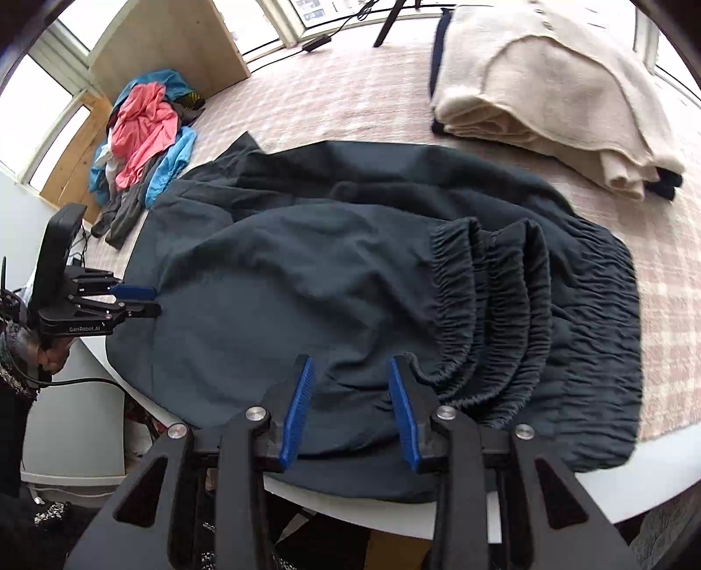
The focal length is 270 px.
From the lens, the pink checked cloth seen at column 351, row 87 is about 28.8 centimetres away.
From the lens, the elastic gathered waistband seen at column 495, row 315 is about 13.3 centimetres away.
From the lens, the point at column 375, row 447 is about 13.6 centimetres away.
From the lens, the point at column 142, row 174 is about 38.2 centimetres away.
